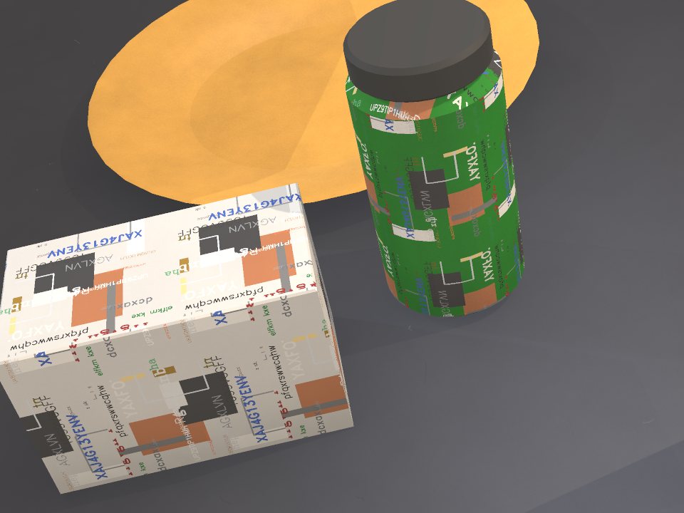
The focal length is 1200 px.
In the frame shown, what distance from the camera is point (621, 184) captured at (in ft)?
1.847

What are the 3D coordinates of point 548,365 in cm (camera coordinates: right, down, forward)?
(8.4, 4.4, 48.5)

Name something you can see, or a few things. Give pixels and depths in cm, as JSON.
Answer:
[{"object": "jar", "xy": [436, 154], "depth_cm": 45.4}]

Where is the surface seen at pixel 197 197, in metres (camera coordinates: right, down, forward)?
(-0.071, -0.029, 0.584)

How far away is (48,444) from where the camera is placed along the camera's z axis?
46.2cm

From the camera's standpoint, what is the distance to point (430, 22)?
0.456 meters

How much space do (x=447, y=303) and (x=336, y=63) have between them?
0.749 feet

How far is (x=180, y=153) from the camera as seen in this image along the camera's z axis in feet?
2.089

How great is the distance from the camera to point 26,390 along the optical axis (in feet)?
1.453

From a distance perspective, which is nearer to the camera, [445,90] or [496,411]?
[445,90]

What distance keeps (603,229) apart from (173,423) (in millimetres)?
214

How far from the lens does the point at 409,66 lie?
0.435 m

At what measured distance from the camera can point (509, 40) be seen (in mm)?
645

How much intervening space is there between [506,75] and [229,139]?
0.151 metres

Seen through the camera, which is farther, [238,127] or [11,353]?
[238,127]

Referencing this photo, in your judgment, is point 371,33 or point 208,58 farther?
point 208,58

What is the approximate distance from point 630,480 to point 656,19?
1.053 ft

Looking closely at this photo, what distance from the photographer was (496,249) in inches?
19.42
